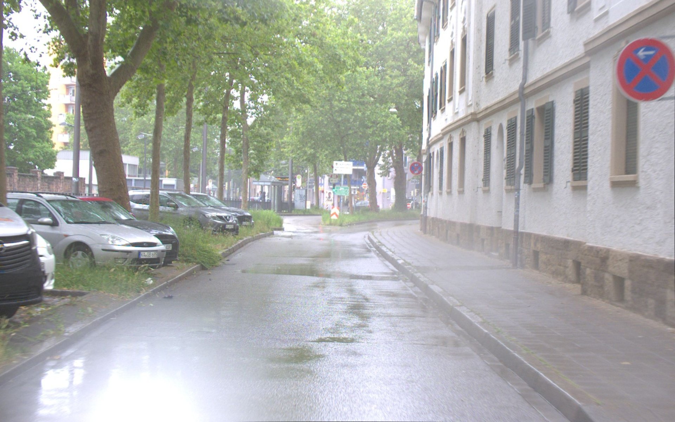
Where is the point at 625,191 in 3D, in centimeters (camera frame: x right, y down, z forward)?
(397, -21, 1648)

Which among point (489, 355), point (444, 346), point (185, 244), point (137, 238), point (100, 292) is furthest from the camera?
point (185, 244)

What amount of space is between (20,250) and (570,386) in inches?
262

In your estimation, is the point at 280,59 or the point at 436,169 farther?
the point at 436,169

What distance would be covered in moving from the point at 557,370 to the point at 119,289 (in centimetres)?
848

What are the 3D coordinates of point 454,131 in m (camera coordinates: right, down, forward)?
(3.94, -2.46, 39.70)

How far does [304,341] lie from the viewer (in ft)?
40.4

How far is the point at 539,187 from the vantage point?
2503 cm

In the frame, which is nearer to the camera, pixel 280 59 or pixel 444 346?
pixel 444 346

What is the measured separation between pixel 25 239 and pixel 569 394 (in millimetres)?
6476

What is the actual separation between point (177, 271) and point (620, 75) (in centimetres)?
1307

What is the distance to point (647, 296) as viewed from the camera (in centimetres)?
1494

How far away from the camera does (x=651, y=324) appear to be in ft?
44.4

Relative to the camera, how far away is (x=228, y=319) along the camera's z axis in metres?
14.1

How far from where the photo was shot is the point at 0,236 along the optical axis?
40.9 ft

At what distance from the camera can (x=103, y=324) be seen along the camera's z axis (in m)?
13.3

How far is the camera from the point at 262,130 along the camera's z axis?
64.0 m

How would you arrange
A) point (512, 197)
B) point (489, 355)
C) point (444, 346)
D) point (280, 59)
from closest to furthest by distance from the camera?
point (489, 355) < point (444, 346) < point (512, 197) < point (280, 59)

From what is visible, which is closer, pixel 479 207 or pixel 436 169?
pixel 479 207

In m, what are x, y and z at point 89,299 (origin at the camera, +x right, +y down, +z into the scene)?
(-3.01, 1.13, 14.72)

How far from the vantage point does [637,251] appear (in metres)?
15.5

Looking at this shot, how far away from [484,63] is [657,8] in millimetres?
18854

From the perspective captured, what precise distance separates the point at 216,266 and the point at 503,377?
1699 centimetres
